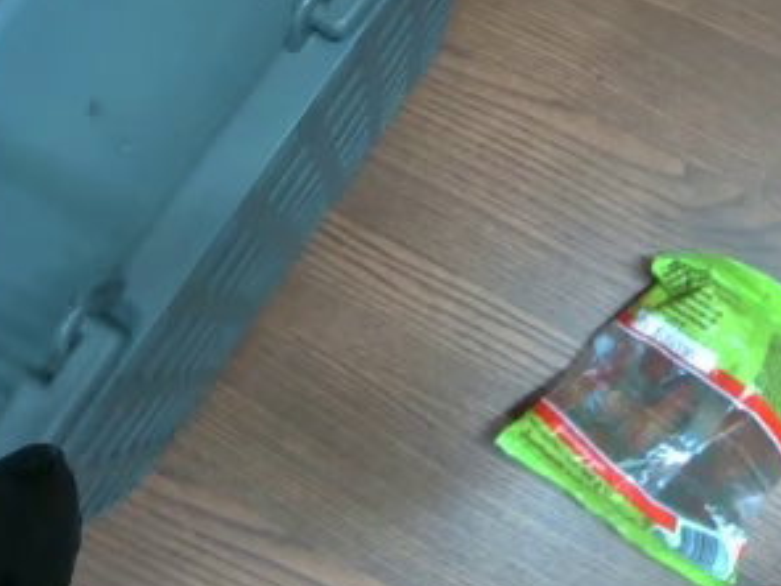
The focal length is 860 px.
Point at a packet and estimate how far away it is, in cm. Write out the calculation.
Position in the image: (713, 378)
Edges: (607, 521), (774, 280)
Apparent span = sqrt((774 - 607)**2 + (521 - 280)**2) = 293 px
Real span ~ 15.8 cm
Distance from the camera = focal length * real span / apparent span = 860 * 15.8 / 293 = 46.4 cm
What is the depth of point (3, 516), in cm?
8.1
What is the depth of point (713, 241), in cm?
50.3
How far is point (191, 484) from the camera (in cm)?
45.9
